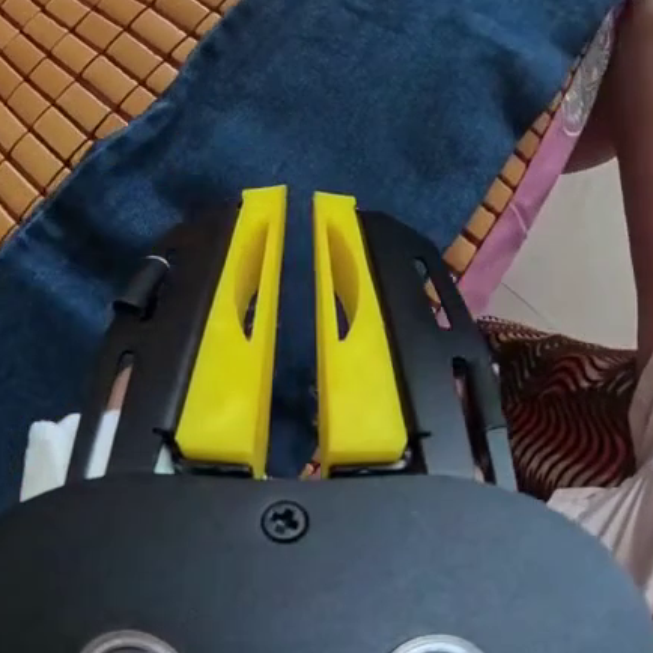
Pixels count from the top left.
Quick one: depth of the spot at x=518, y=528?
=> The spot at x=518, y=528 lies at roughly 5.7 centimetres from the camera.
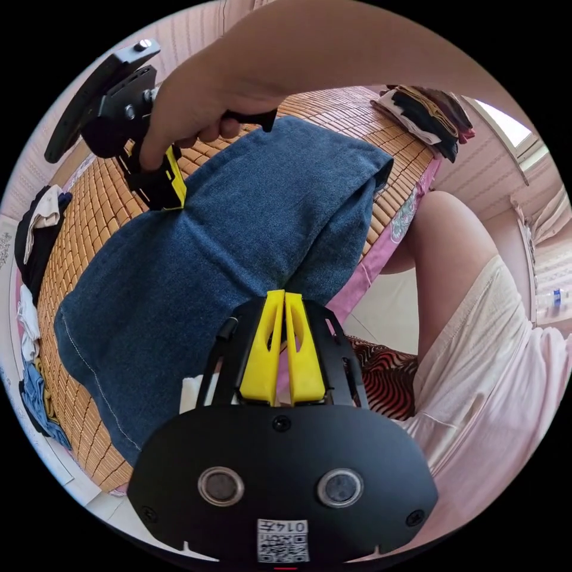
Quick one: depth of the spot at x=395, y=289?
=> The spot at x=395, y=289 lies at roughly 105.7 centimetres from the camera.
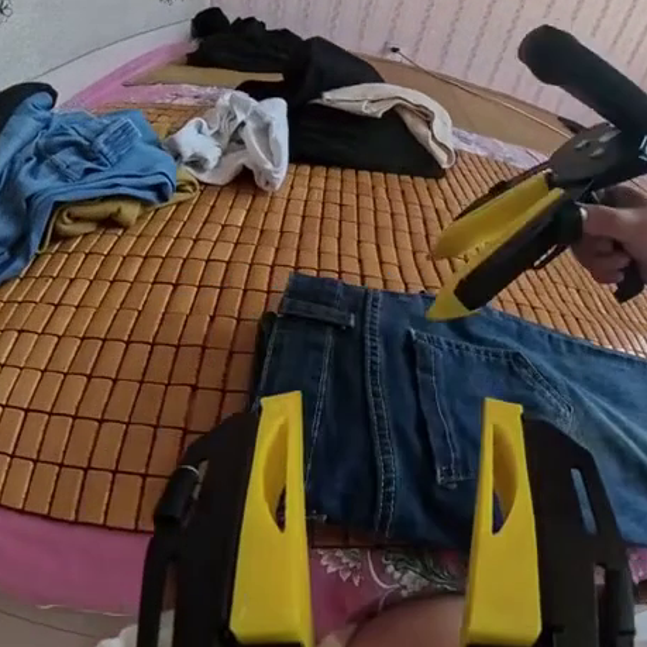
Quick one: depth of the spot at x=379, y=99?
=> The spot at x=379, y=99 lies at roughly 77.0 centimetres from the camera.
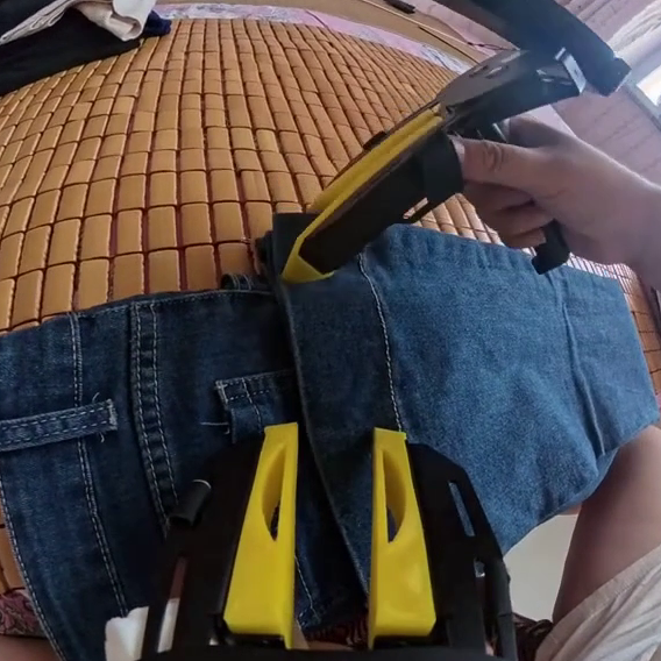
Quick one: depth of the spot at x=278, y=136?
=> The spot at x=278, y=136 lies at roughly 36.7 centimetres from the camera.
